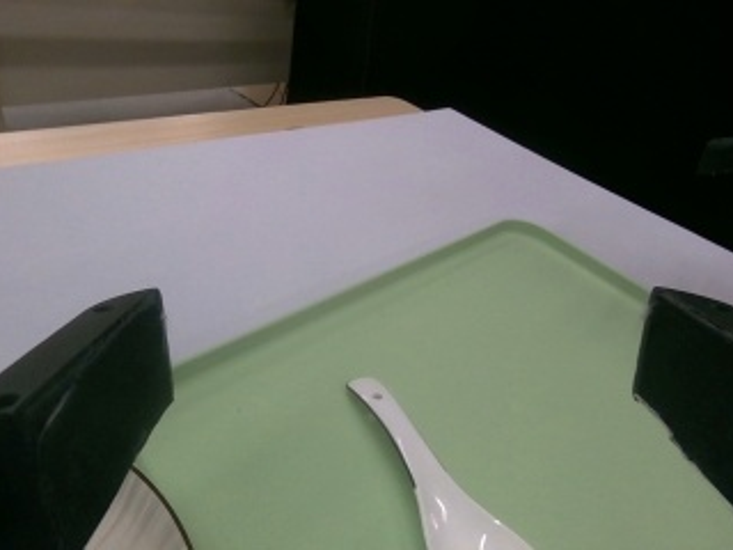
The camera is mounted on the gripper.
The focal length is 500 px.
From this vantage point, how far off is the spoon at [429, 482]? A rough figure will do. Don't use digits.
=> Twenty-one centimetres.
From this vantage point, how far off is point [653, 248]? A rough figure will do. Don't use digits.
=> Fifty centimetres.
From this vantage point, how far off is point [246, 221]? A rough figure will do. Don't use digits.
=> Thirty-six centimetres.
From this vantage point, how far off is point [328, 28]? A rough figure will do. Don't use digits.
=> One hundred thirty-seven centimetres.
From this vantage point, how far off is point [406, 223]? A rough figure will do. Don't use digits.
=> Forty-one centimetres.
